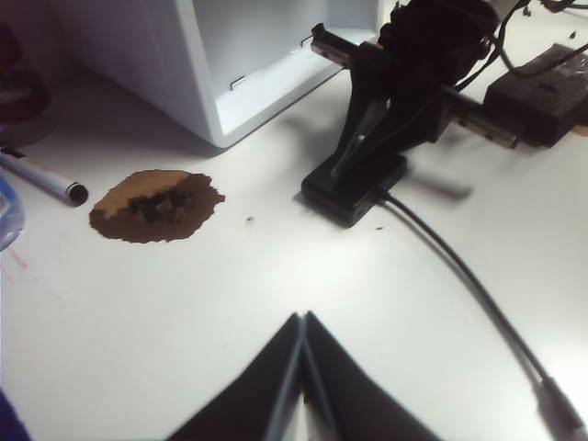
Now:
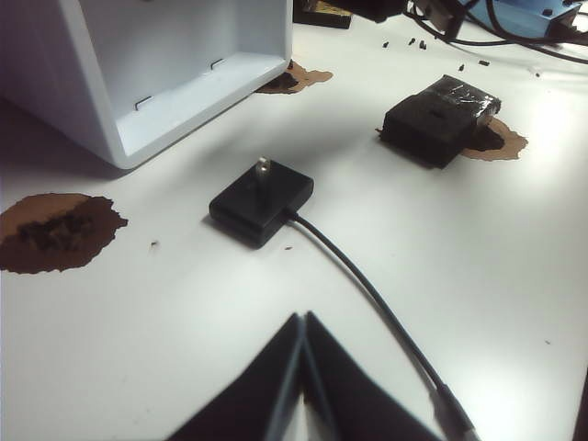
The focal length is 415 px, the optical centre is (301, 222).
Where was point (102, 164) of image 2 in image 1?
[201, 143]
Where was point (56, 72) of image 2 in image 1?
[163, 54]
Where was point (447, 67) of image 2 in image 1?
[557, 35]
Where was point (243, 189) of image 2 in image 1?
[335, 168]
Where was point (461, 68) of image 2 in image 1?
[573, 35]
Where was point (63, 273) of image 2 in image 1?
[169, 244]
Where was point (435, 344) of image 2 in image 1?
[540, 336]
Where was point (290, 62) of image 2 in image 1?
[380, 36]
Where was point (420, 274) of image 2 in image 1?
[524, 260]
